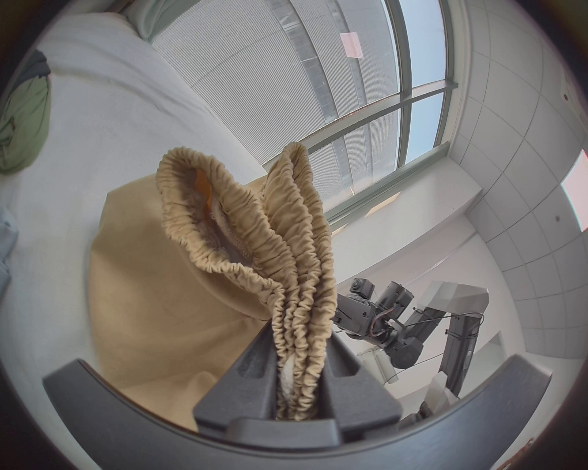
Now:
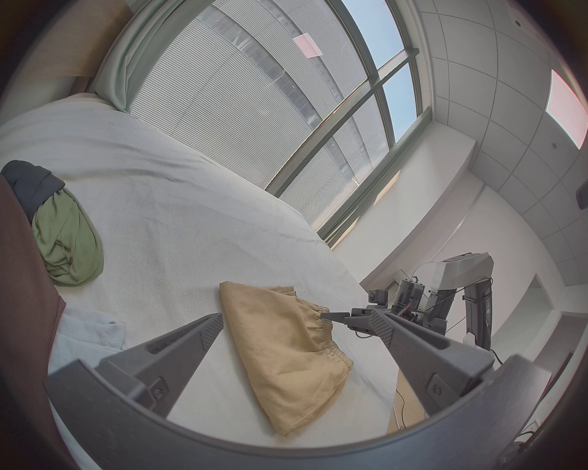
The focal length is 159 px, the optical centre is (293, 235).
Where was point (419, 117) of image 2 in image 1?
[435, 148]
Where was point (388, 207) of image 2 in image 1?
[377, 224]
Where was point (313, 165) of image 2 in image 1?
[317, 158]
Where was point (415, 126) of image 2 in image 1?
[428, 155]
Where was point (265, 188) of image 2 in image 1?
[263, 164]
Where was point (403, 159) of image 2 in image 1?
[406, 183]
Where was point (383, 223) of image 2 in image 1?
[368, 238]
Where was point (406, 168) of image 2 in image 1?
[406, 192]
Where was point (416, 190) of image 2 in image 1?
[409, 216]
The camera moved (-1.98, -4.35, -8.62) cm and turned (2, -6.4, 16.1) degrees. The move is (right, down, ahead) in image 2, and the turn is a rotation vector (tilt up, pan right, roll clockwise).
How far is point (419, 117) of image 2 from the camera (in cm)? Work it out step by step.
Match in image 1: (435, 148)
Lens distortion: too large to triangulate
Estimated depth ≈ 159.5 cm
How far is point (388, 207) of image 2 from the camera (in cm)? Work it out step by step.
Match in image 1: (377, 224)
Lens distortion: too large to triangulate
Estimated depth ≈ 188.3 cm
